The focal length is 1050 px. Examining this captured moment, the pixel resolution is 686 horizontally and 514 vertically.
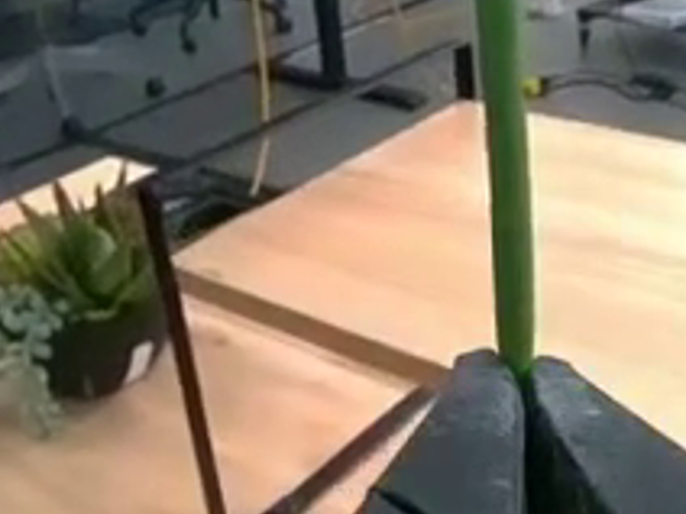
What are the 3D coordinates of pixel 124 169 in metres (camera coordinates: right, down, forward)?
(-0.177, -0.073, 0.880)

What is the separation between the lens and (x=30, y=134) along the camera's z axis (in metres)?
3.45

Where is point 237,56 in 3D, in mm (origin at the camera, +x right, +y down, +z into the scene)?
(-376, -741, 3892)

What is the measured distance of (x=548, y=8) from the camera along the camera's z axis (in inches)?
158.51

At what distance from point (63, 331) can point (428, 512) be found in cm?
50.7

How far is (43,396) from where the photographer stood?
1.902 feet

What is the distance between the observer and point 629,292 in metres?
0.35

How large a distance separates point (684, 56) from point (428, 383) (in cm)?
340.5

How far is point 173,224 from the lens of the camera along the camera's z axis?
0.74 m

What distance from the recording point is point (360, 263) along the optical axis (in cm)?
39.1

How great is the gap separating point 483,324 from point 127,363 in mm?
292

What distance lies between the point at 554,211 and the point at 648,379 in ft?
0.38

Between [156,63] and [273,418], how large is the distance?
3.46 m

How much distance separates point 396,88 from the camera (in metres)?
3.50

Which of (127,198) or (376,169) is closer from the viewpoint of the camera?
(376,169)

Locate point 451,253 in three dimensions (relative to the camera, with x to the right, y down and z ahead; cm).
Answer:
(4.1, -0.2, 39.1)

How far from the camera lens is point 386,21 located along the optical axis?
4.16m

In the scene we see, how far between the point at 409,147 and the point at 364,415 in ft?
0.50

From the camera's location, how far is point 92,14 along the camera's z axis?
12.958 feet
